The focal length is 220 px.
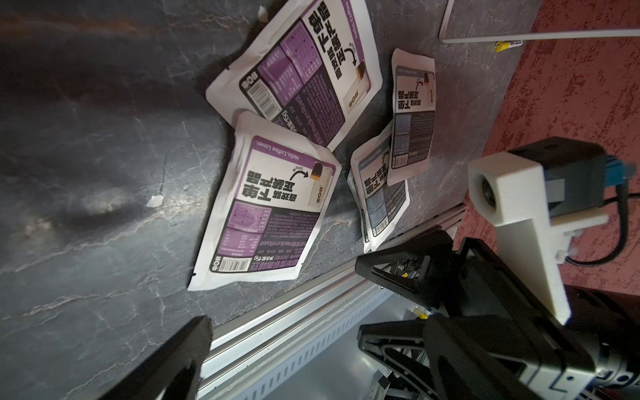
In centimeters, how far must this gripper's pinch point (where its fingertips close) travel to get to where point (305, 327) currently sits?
21.4

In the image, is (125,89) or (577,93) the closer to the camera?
(125,89)

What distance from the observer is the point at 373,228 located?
0.258 m

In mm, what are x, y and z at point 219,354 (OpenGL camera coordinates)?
(-87, -130, -199)

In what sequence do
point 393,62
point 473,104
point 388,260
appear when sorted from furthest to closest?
point 473,104
point 393,62
point 388,260

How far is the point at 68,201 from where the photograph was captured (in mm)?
101

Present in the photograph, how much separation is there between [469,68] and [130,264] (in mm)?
463

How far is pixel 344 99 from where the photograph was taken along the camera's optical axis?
17.7 centimetres

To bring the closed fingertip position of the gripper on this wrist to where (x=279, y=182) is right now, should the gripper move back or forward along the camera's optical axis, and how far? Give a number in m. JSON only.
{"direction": "forward", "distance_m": 0.061}

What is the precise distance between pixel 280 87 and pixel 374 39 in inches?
4.38

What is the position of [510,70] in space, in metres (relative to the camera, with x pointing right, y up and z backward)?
(0.420, 0.261, -0.489)

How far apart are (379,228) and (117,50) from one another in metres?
0.248

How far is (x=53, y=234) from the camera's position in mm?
102

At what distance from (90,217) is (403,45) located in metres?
0.272

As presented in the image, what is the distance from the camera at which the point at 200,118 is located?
0.413 feet

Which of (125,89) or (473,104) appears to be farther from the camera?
(473,104)

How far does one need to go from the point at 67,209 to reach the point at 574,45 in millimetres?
836

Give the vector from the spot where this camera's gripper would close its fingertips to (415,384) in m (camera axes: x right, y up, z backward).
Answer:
(0.058, -0.052, -0.037)

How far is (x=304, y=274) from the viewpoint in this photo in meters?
0.244

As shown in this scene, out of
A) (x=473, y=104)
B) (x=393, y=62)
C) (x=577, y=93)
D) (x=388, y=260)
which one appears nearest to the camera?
(x=388, y=260)

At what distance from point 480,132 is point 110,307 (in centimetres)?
64.4

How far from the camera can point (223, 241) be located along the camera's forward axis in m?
0.152

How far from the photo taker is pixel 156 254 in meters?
0.135

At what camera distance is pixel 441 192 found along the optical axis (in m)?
0.469

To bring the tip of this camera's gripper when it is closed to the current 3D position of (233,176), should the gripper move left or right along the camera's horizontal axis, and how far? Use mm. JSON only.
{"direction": "left", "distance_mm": 52}

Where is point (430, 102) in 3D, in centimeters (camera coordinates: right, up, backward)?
(13.1, 10.4, -25.9)
